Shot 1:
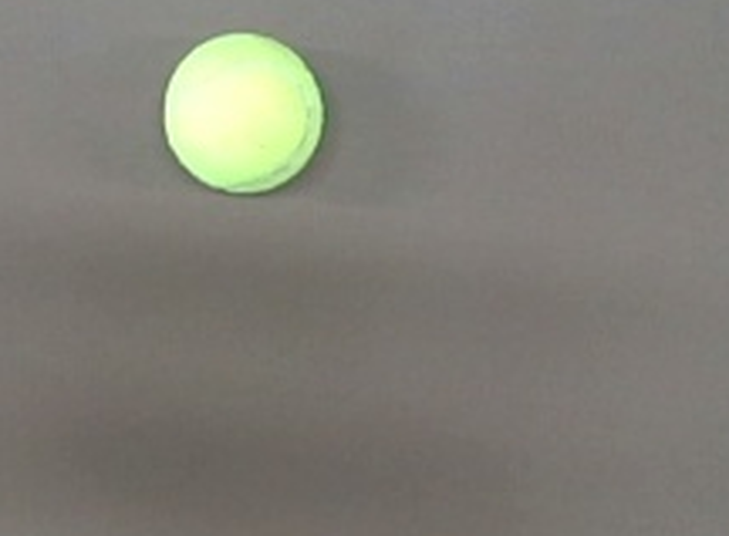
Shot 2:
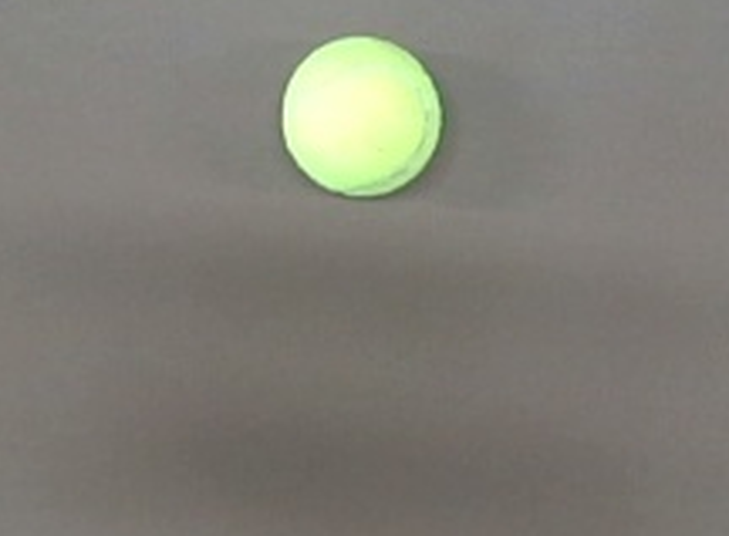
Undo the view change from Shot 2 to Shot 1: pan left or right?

left

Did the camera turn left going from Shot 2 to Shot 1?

no

